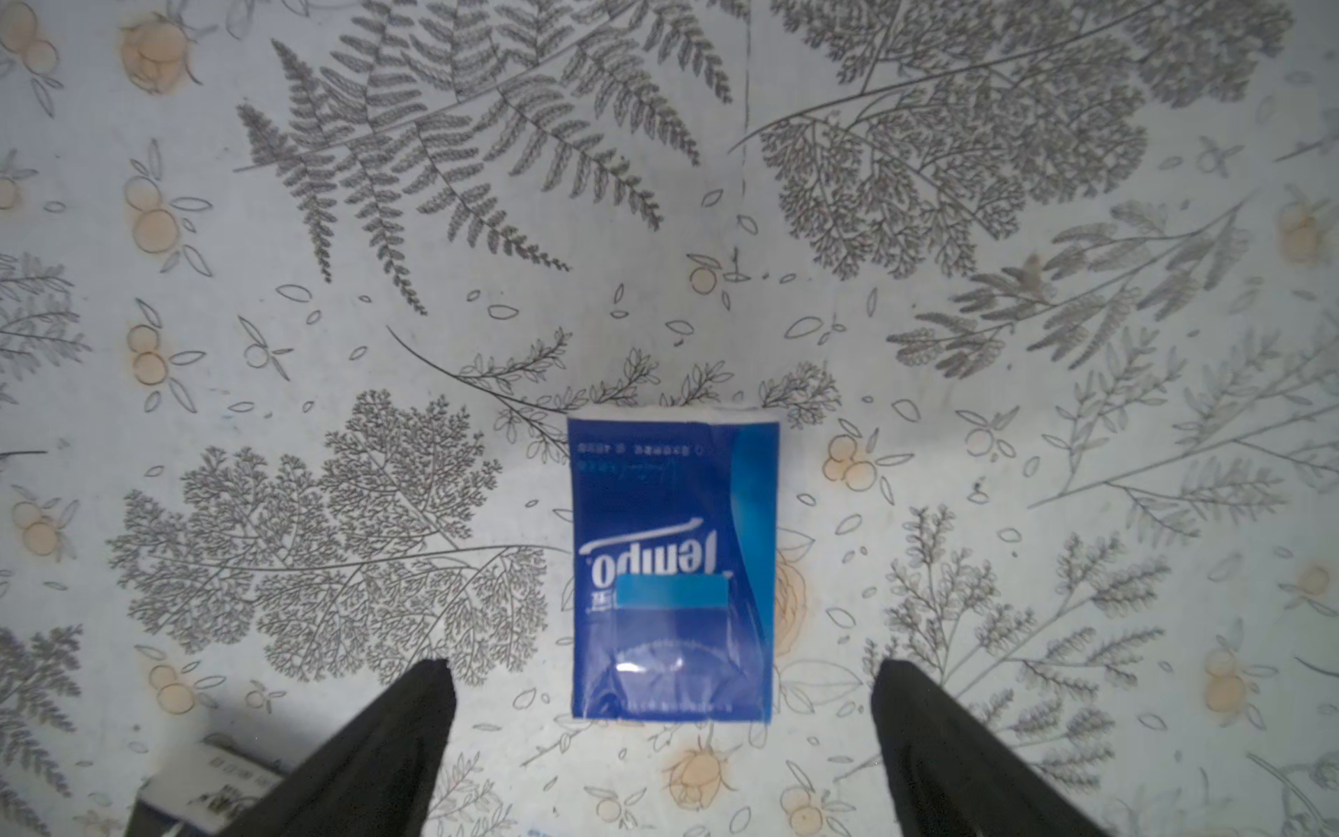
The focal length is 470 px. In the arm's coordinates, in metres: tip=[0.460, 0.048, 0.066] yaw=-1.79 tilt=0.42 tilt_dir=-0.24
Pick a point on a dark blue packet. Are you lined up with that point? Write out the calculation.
Dark blue packet: at (670, 571)
Spot straight below the gripper: (665, 638)
Error right in the picture ≈ 0.001 m
Error up in the picture ≈ 0.016 m
Picture right, in the arm's axes = (cos(yaw), sin(yaw)) = (cos(-1.79), sin(-1.79)) = (-0.217, -0.976)
Picture up, in the arm's axes = (-sin(yaw), cos(yaw)) = (0.976, -0.217)
Move = error right × picture right + error up × picture up = 0.001 × (-0.217, -0.976) + 0.016 × (0.976, -0.217) = (0.015, -0.004) m
New position = tip + move = (0.460, 0.048) + (0.015, -0.004) = (0.475, 0.044) m
Distance to move = √(0.015² + (-0.004)²) = 0.016 m
Lined up (within 0.02 m)? 0.016 < 0.02, so yes
